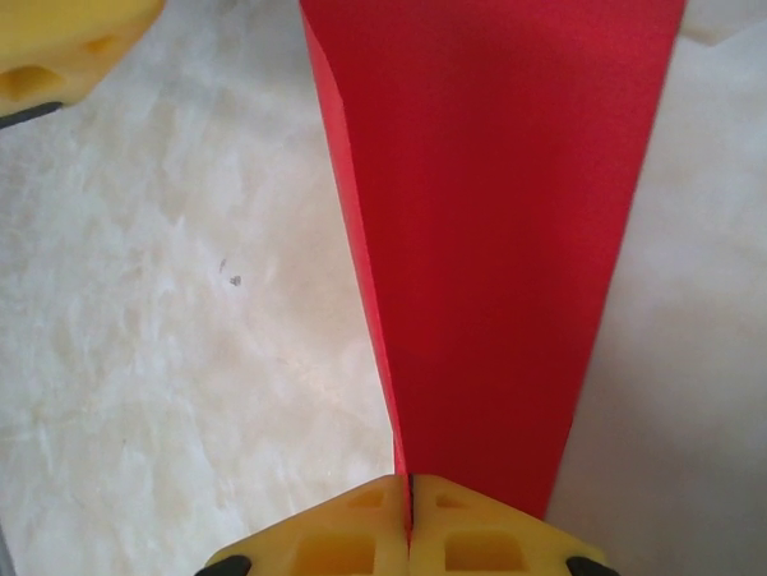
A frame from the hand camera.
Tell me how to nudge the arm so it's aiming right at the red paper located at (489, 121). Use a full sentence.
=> For the TCP to aim directly at the red paper, the required in-plane correction is 17 mm right and 62 mm up.
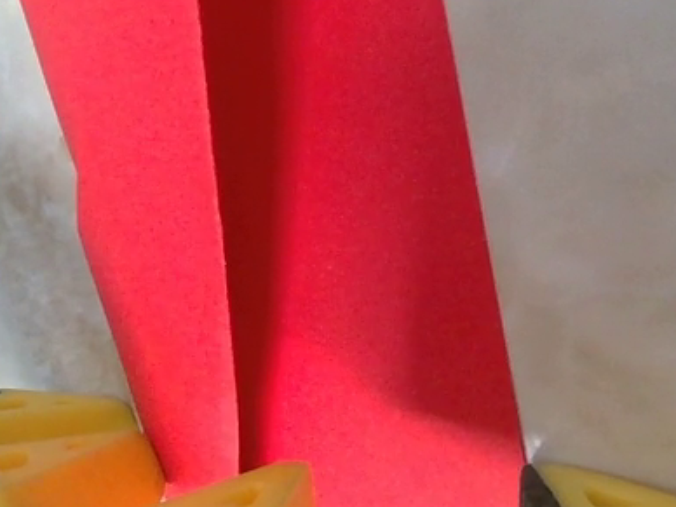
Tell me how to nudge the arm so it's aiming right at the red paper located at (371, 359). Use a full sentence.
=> For the TCP to aim directly at the red paper located at (371, 359), the required in-plane correction is 8 mm left and 11 mm up.
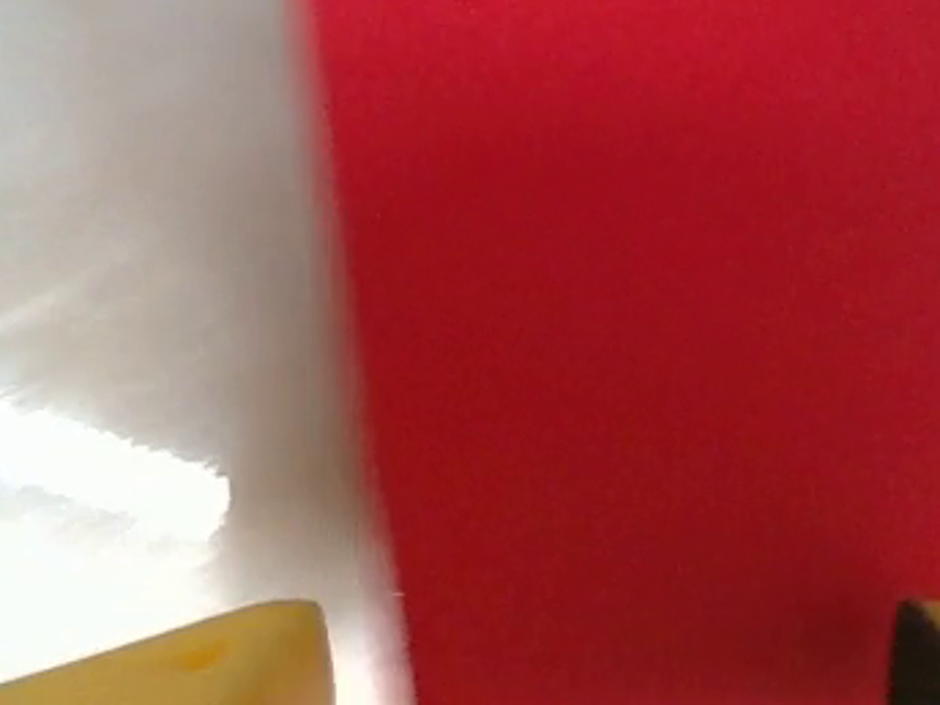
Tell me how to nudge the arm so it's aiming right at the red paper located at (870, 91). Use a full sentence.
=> For the TCP to aim directly at the red paper, the required in-plane correction is 25 mm right and 40 mm up.
